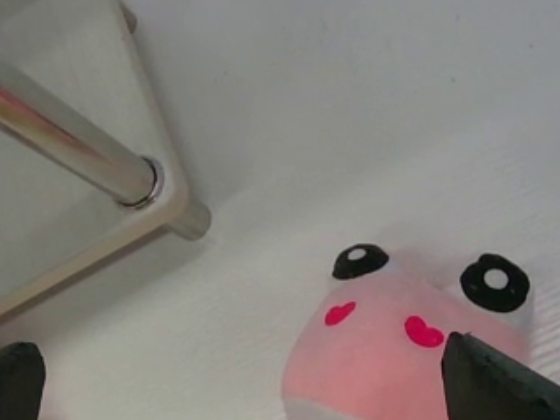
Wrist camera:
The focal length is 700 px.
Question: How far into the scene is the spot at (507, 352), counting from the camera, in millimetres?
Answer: roughly 283 millimetres

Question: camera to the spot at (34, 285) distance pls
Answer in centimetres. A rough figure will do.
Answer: roughly 37 centimetres

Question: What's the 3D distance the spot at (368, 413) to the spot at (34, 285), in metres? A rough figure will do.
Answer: roughly 0.20 metres

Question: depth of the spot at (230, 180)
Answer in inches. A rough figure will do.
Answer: roughly 17 inches

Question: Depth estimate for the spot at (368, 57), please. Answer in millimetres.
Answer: roughly 415 millimetres

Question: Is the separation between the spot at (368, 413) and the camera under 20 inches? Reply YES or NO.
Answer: YES

